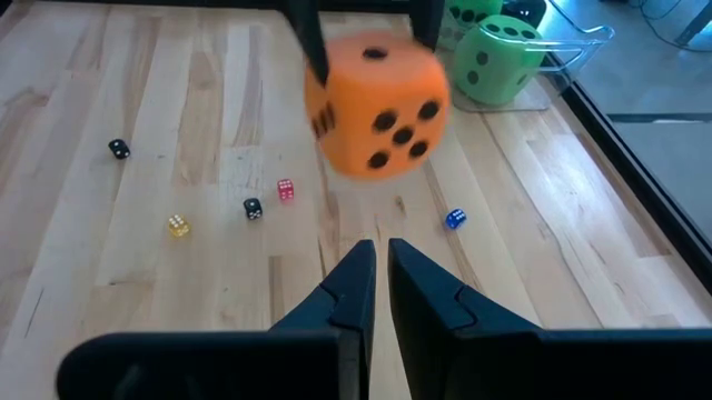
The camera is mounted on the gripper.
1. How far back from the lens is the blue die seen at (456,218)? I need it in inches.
13.4 inches
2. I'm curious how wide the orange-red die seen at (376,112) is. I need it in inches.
3.7 inches
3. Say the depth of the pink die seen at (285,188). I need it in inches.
13.5 inches
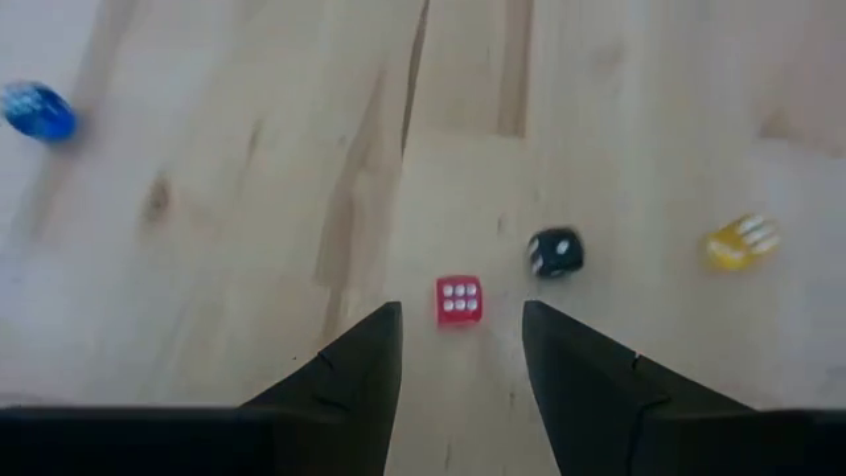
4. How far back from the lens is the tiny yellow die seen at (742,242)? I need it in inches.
5.5 inches
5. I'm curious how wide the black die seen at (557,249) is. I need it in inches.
0.7 inches
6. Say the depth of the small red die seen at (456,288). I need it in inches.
5.4 inches
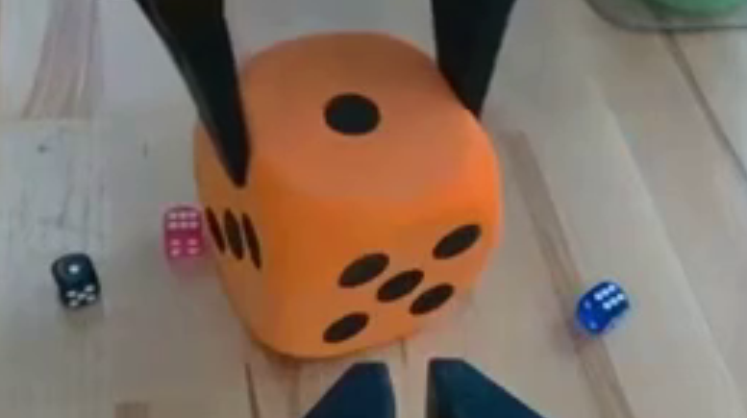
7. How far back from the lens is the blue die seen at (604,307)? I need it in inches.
13.4 inches
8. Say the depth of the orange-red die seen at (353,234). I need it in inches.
10.5 inches
